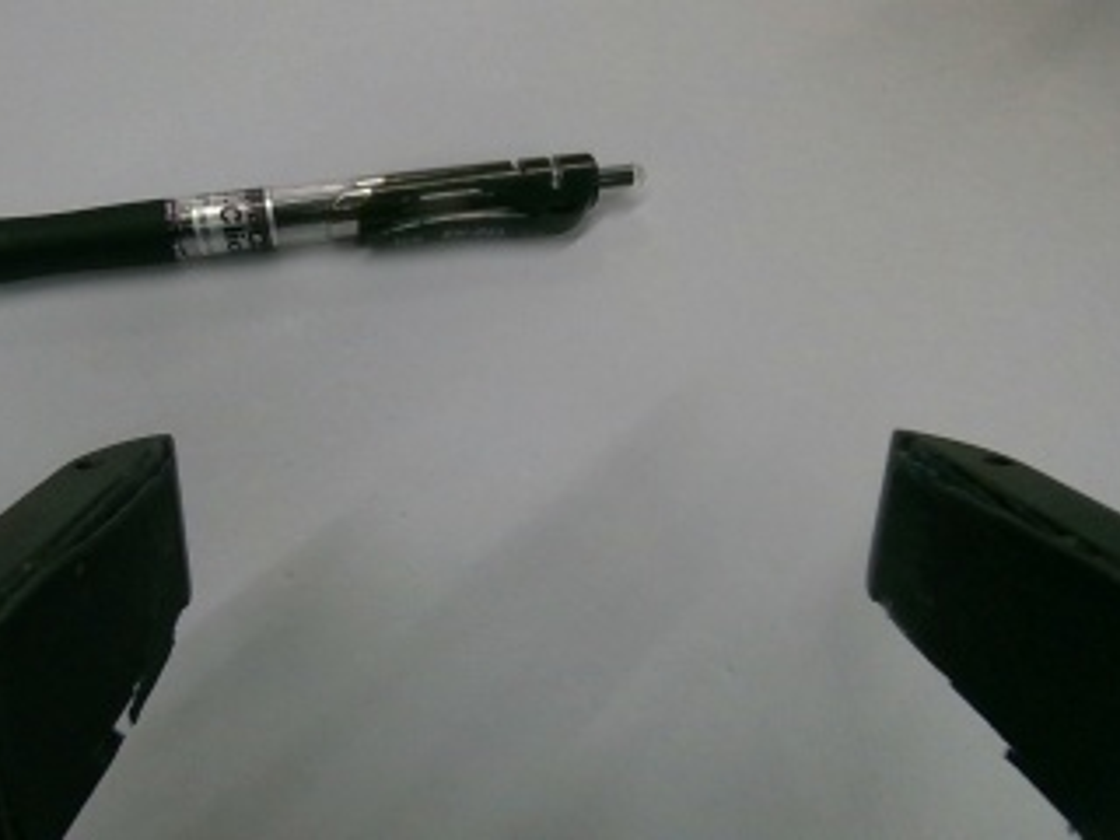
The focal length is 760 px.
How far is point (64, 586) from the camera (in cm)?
6.3
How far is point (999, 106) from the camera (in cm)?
18.8
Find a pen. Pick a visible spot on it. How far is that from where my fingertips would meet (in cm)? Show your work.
Where the fingertips would meet: at (513, 470), depth ≈ 11.4 cm
Pen: at (526, 197), depth ≈ 15.5 cm
Ahead = object depth - fingertip depth = 15.5 - 11.4 = 4.1 cm
Right of the fingertips ≈ 0.6 cm
Down from the fingertips ≈ -5.3 cm
Distance = √(ahead² + right² + down²) = √(4.1² + 0.6² + (-5.3)²) = 6.7 cm
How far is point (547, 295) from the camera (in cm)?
15.4
